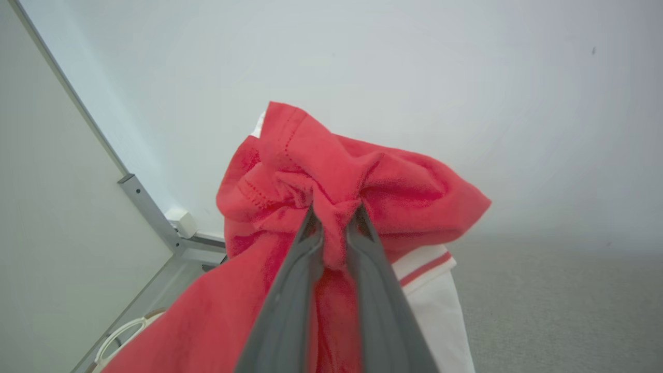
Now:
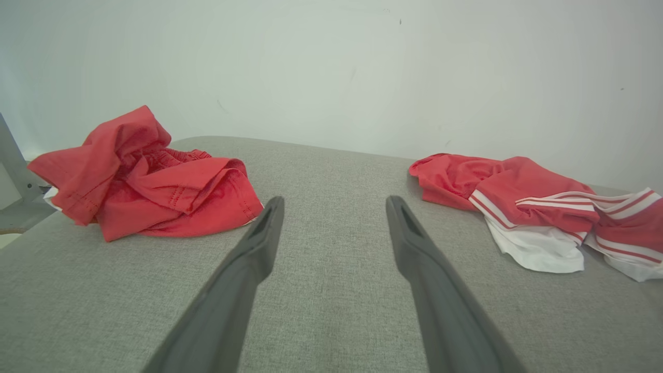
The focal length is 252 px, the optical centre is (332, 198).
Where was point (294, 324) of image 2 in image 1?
out of view
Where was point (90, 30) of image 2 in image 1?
[187, 98]
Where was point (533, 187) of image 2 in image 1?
out of view
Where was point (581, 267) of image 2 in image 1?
out of view
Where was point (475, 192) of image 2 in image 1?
out of view
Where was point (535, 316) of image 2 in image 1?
out of view
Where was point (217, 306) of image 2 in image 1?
on the gripper
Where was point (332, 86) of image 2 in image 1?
[468, 140]
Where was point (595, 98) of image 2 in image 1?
out of view
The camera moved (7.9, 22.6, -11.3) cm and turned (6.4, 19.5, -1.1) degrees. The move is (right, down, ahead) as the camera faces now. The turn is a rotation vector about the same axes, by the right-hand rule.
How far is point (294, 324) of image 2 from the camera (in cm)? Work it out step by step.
Match in image 1: out of view, so can't triangulate
Depth by eye: about 19.4 cm
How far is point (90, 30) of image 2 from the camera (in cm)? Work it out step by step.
Match in image 1: (187, 98)
Lens distortion: too large to triangulate
Depth by eye: about 56.8 cm
